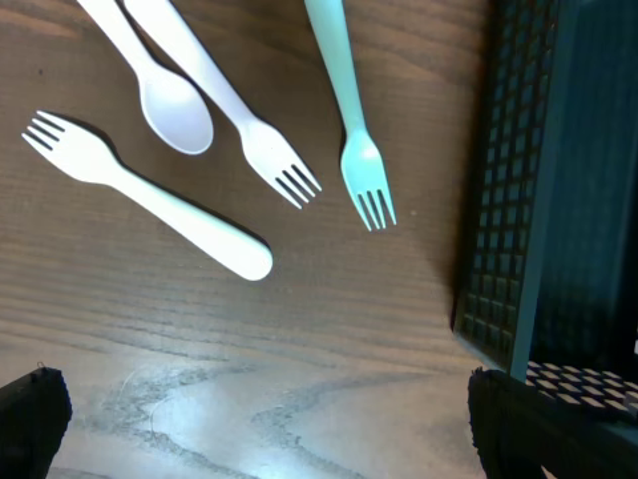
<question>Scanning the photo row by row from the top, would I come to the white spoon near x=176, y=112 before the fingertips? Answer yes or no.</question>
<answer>Yes.</answer>
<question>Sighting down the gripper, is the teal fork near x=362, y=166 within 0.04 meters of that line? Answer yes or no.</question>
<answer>No</answer>
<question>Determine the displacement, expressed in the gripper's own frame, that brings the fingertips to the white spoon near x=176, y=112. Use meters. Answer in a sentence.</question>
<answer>Shift 0.049 meters to the left, 0.029 meters up and 0.184 meters forward.</answer>
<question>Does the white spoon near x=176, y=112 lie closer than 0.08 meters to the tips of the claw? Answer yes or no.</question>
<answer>No</answer>
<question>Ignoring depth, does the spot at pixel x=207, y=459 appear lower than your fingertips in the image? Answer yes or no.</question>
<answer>Yes.</answer>
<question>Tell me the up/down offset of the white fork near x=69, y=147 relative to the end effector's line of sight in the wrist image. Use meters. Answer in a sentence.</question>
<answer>That's 0.012 meters up, gripper frame.</answer>
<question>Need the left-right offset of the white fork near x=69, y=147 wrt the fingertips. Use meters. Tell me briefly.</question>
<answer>Best guess: 0.109 meters to the left.</answer>
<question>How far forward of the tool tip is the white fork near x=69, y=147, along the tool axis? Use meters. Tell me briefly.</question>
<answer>About 0.171 meters, forward only.</answer>
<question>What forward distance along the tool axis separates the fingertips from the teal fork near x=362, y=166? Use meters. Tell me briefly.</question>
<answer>Something like 0.179 meters.</answer>
